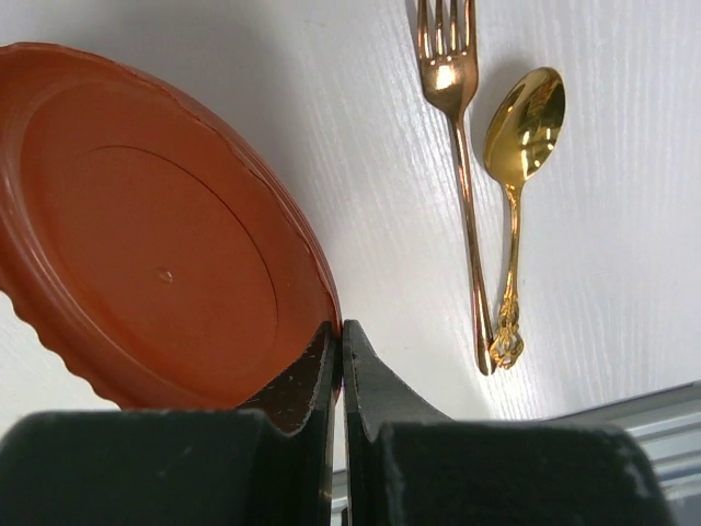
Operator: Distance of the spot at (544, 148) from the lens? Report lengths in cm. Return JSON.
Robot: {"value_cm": 17.8}
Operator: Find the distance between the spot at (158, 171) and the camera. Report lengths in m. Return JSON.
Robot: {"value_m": 0.150}
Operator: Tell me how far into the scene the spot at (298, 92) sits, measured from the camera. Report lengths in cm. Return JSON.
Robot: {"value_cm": 17.7}
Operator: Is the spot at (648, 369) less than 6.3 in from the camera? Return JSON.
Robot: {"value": false}
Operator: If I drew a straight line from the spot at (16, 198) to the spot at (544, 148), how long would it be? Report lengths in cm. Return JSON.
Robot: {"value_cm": 21.2}
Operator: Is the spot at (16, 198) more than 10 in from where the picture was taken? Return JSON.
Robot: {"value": false}
